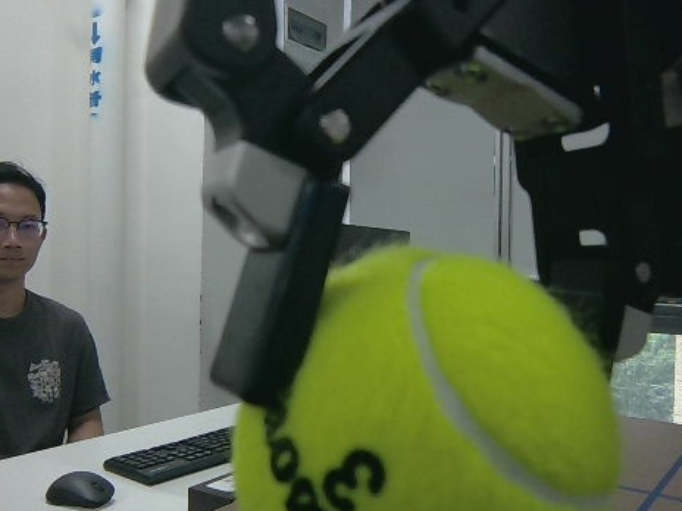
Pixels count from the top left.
(1) How far off is the point at (506, 223) from whoever took this picture in cm? Answer in JSON.
Solution: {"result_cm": 136}
(2) Length of the straight line joining the point at (594, 193) and the point at (181, 447) in cm? Answer in JSON.
Solution: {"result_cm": 125}
(3) How far away does the point at (143, 326) sit from the point where this was shot in cm? Answer in JSON.
Solution: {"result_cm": 239}
(4) depth from camera for the point at (102, 455)
I need it in cm. Answer in JSON.
Solution: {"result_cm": 129}
(5) depth from camera for the point at (2, 294)
I need it in cm. Answer in JSON.
Solution: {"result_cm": 155}
(6) Between the point at (594, 193) and the point at (490, 28), what's closest to the camera? Answer in JSON.
Solution: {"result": "point at (490, 28)"}
(7) At what distance from the camera does the point at (181, 447) appear in cm? Answer in JSON.
Solution: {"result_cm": 129}
